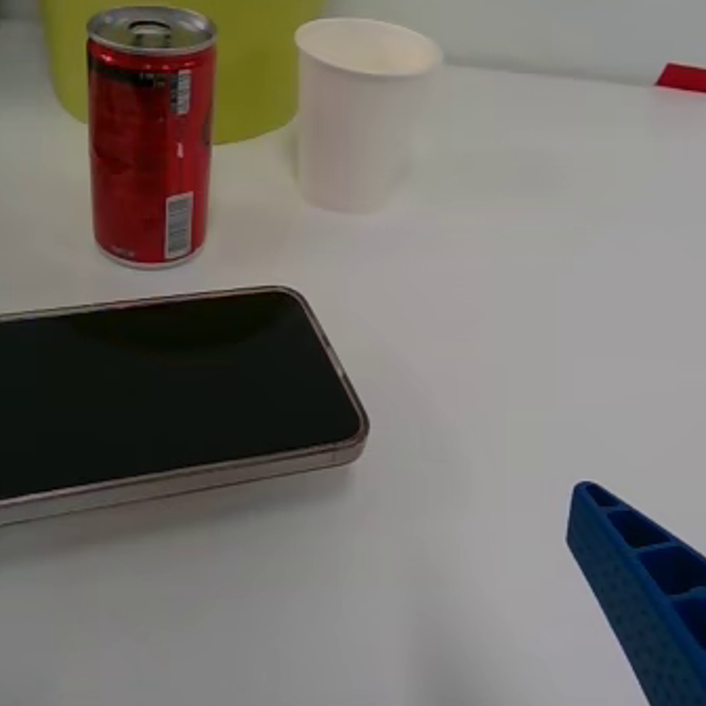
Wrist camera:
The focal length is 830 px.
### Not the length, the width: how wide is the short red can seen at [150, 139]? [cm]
I'd put it at 5.1 cm.

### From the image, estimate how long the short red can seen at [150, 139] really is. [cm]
11.1 cm.

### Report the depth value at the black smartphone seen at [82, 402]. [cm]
The black smartphone seen at [82, 402] sits about 25.7 cm away.

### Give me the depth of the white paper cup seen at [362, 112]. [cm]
I'd estimate 38.7 cm.

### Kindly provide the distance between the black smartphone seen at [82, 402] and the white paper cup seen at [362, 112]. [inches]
roughly 8.0 in

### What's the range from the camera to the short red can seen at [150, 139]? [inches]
Somewhere near 13.1 in.

